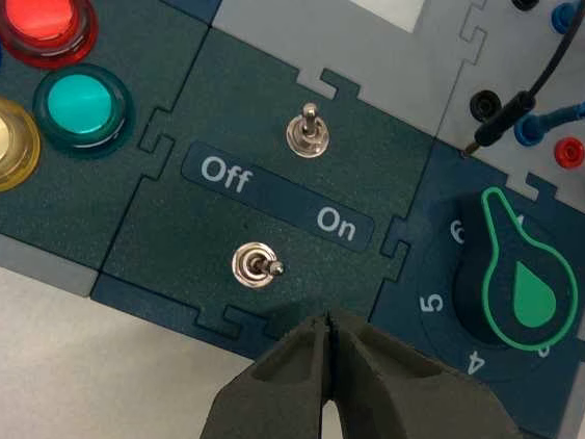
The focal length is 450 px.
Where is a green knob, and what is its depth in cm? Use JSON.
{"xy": [527, 285], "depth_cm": 17.1}
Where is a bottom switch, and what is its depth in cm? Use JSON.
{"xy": [255, 266], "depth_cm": 16.8}
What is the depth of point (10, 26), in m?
0.148
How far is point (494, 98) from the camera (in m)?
0.191
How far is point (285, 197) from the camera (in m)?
0.173
